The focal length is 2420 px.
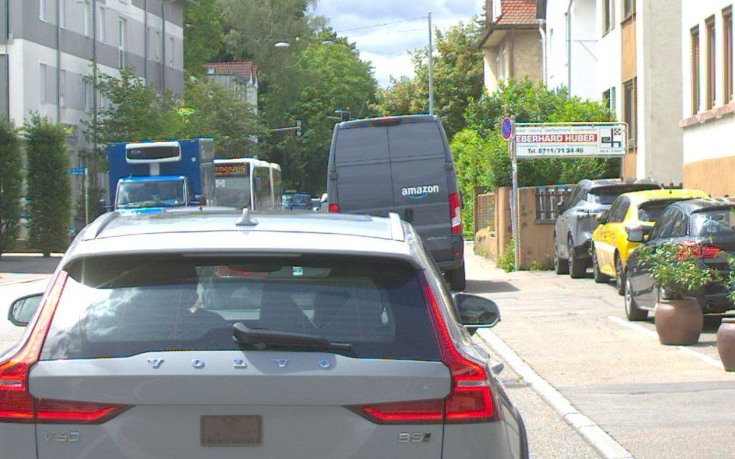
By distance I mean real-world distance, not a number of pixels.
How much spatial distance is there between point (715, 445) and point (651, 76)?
38.7m

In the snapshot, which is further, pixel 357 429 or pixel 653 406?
pixel 653 406

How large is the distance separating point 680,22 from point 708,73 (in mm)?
6405

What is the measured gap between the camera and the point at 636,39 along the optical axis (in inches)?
2193

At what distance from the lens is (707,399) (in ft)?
60.0

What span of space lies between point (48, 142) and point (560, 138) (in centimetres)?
2398

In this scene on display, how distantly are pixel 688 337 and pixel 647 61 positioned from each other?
30302 millimetres

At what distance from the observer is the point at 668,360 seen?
22476mm

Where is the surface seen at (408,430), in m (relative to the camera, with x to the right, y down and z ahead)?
(0.12, 0.59, 7.18)

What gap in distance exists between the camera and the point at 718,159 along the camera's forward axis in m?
43.0

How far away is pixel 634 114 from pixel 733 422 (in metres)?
39.2

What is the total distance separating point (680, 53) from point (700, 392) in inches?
1262

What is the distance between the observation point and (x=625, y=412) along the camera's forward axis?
17338mm

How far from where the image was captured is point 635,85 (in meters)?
56.2

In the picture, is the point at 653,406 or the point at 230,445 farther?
the point at 653,406

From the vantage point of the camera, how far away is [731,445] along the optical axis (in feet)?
49.0

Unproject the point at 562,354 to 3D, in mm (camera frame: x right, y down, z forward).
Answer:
(1934, 1227, 23952)

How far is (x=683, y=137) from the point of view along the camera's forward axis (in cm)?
5041

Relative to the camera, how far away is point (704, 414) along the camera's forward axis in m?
17.1

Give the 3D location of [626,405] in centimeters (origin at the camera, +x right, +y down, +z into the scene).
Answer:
(191, 129, 1787)
